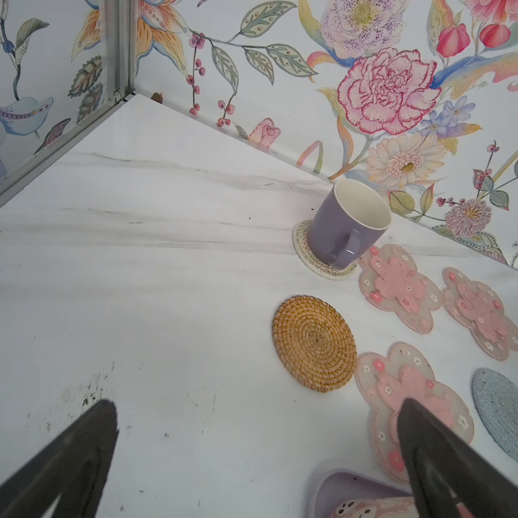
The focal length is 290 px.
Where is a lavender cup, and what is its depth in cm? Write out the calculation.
Pixel: (352, 220)
Edge pixels: (324, 263), (371, 189)
Apparent span = √((371 − 324)² + (263 − 189)²) = 88 px
Actual span ≈ 11.6 cm
Depth = focal length × actual span / apparent span = 290 × 11.6 / 88 = 38.2 cm
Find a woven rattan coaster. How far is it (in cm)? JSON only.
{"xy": [311, 333], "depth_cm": 34.2}
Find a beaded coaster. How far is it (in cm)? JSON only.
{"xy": [311, 261], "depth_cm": 41.2}
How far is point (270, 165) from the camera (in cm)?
52.5
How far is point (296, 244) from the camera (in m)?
0.423
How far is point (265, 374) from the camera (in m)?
0.299
